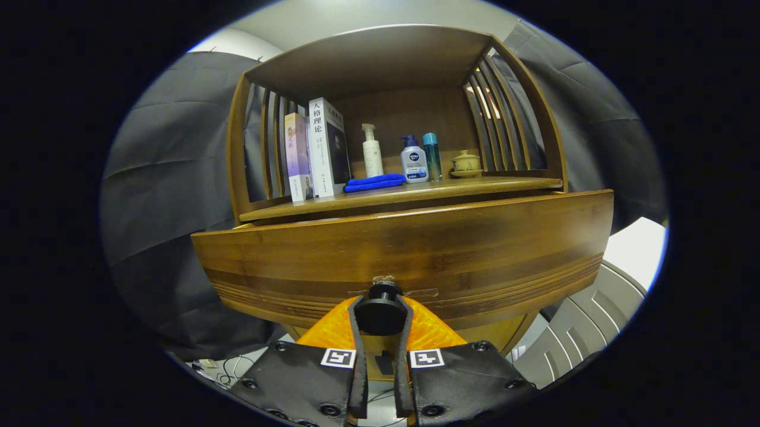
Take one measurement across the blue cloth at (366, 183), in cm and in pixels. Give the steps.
Actual size ≈ 13.2 cm
Edge pixels: (344, 187), (404, 178)
Apparent size = √((404 − 344)² + (187 − 178)²) = 61 px
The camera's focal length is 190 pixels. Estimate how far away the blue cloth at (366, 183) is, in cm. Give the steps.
Depth = focal length × actual size / apparent size = 190 × 13.2 / 61 = 41.1 cm
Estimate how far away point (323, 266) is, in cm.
16.1
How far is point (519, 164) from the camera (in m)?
0.313
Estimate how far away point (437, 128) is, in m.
0.505
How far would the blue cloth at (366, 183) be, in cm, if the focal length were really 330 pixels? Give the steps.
Depth = focal length × actual size / apparent size = 330 × 13.2 / 61 = 71.4 cm
